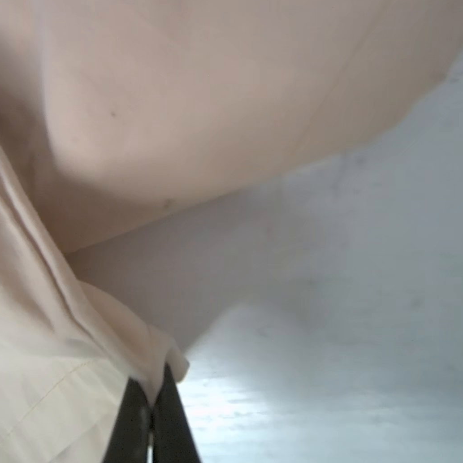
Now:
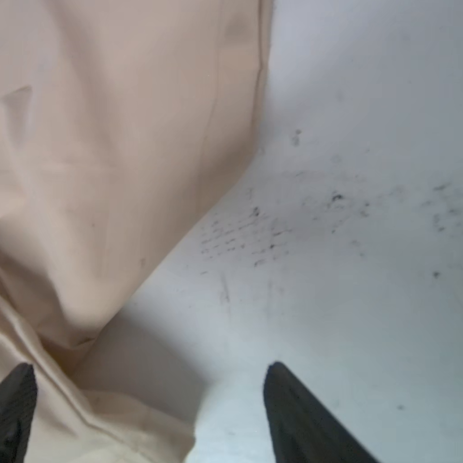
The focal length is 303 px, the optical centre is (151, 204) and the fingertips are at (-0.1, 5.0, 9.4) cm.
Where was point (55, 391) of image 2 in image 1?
[34, 257]
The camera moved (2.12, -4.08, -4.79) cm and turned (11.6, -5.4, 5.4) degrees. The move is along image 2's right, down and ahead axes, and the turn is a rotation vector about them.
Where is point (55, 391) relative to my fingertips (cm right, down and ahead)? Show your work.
Match in image 1: (34, 257)
Lens distortion: small, but non-square pixels can throw off triangulation
Depth ≈ 15.5 cm
Right of the camera ≈ -4.9 cm
Down from the camera ≈ 9.0 cm
From the fingertips = (right, down, depth) − fingertips = (-4.9, 9.0, 15.5) − (-0.1, 5.0, 9.4) = (-4.8, 4.0, 6.1) cm
Would the fingertips close on that exact spot? no
